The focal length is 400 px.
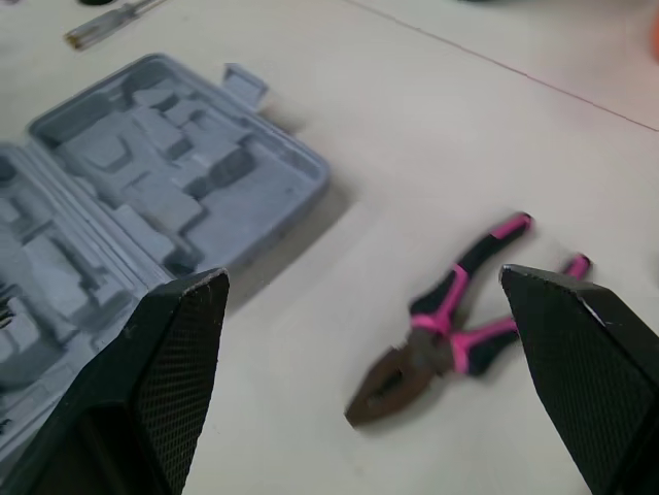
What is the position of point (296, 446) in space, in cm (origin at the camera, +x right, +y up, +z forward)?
(-1.6, -9.4, 18.9)

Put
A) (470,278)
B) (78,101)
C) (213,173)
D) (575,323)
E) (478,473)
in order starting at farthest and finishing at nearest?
(78,101) → (213,173) → (470,278) → (478,473) → (575,323)

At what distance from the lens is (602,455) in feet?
0.22

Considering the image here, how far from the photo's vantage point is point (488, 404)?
19.3 cm

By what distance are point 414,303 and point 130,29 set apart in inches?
14.72

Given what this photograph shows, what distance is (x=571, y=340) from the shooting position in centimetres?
7.3

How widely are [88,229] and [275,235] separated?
110 mm

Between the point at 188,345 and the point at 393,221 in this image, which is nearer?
the point at 188,345

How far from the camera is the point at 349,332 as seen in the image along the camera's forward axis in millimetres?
217

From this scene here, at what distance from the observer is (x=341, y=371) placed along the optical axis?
0.21m

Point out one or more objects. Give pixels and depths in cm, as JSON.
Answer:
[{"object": "pliers", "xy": [453, 332], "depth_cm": 20.3}]

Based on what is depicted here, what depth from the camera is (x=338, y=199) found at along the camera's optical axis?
26.3 centimetres

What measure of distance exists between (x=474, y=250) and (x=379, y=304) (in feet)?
0.20

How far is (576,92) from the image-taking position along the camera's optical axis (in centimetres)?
31.5

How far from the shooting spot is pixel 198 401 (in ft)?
0.25

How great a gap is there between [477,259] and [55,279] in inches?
9.31

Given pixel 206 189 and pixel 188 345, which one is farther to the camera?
pixel 206 189

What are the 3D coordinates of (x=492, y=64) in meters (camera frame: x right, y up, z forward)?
(0.135, 0.150, 0.336)
